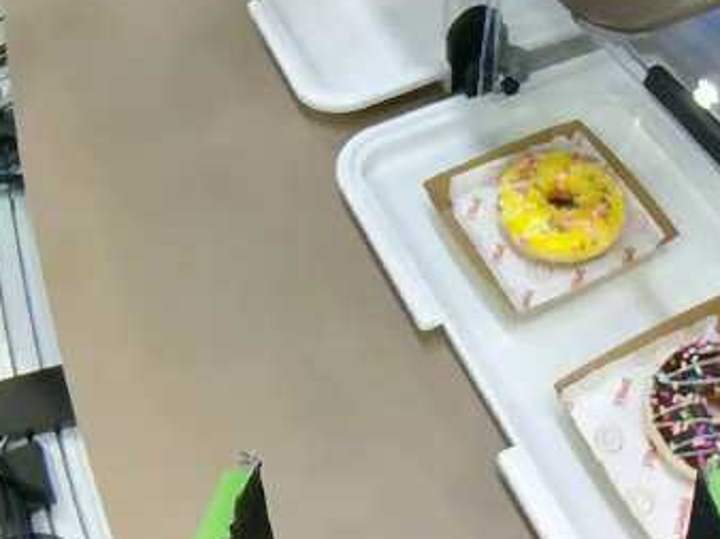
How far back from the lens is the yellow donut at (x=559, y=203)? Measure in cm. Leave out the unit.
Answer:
55.1
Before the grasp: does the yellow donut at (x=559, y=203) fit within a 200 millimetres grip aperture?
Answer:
yes
